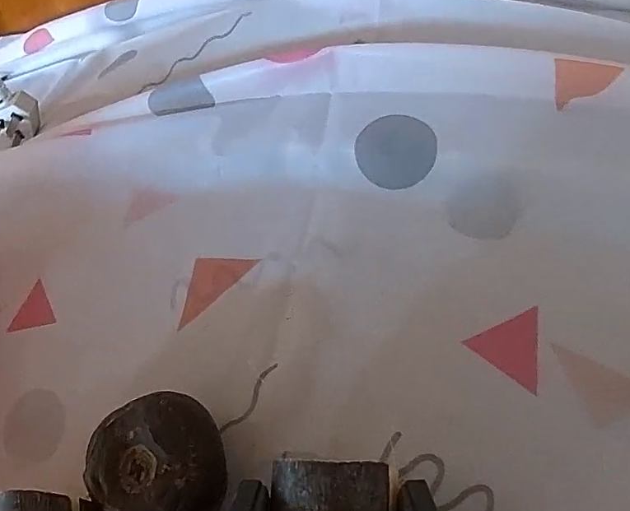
Compare pixel (303, 396) with pixel (365, 80): which one is closer to the camera? Use a full sentence. Answer: For pixel (303, 396) versus pixel (365, 80), closer to the camera is pixel (303, 396).
what depth is pixel (217, 144) at
Use a full sentence. Answer: The range from the camera to pixel (217, 144) is 7.9 inches.
What is the distance between pixel (413, 302) and pixel (303, 396), measured point to point? Use a full sentence. Answer: Pixel (303, 396) lies at a distance from pixel (413, 302) of about 1.8 inches.
If I'm looking through this camera, how far away is pixel (447, 69)? Use a full sentence. Answer: Pixel (447, 69) has a depth from the camera of 6.9 inches.
Of pixel (413, 302) and pixel (270, 211), which sits deeper in the scene? Use a full sentence. Answer: Between pixel (413, 302) and pixel (270, 211), the object deeper in the scene is pixel (270, 211).
Distance between pixel (365, 80) and pixel (217, 144) please
Use a full sentence. Answer: The direct distance between pixel (365, 80) and pixel (217, 144) works out to 2.5 inches.
